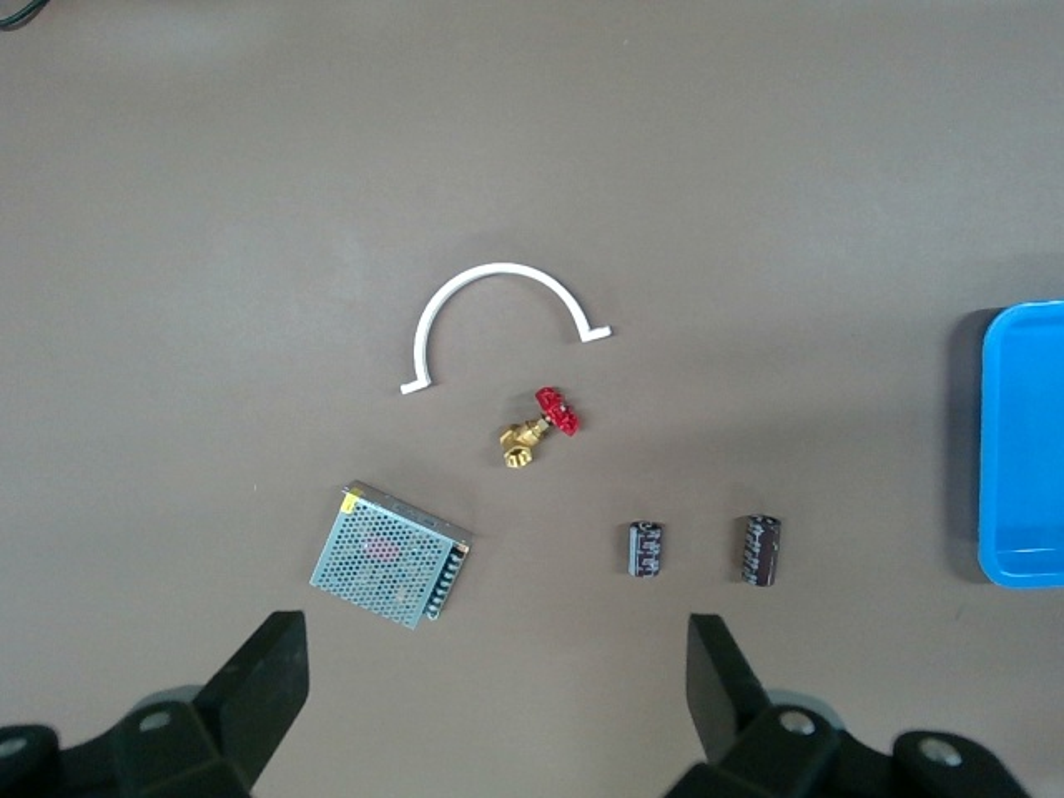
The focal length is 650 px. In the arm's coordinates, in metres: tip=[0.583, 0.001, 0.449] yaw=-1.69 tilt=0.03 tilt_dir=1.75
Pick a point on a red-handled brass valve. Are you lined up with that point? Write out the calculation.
Red-handled brass valve: pixel (519, 439)
Spot straight below the gripper: (541, 427)
Gap right in the image: about -0.021 m
Gap up in the image: about -0.011 m
Image right, in the arm's axes = (cos(yaw), sin(yaw)) = (cos(-1.69), sin(-1.69)) = (-0.119, -0.993)
Image up, in the arm's axes = (-sin(yaw), cos(yaw)) = (0.993, -0.119)
Move = gap right * image right + gap up * image up = -0.021 * (-0.119, -0.993) + (-0.011) * (0.993, -0.119) = (-0.008, 0.022) m
Goal = tip + move = (0.583, 0.001) + (-0.008, 0.022) = (0.575, 0.023) m
Distance to move = sqrt((-0.008)^2 + 0.022^2) = 0.023 m
Lined up (within 0.02 m)? 0.023 >= 0.02, so no
